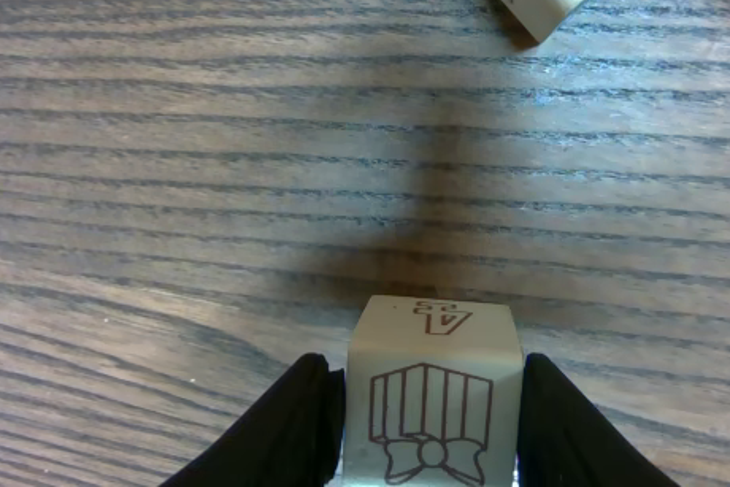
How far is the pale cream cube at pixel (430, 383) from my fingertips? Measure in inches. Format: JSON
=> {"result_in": 0.4}
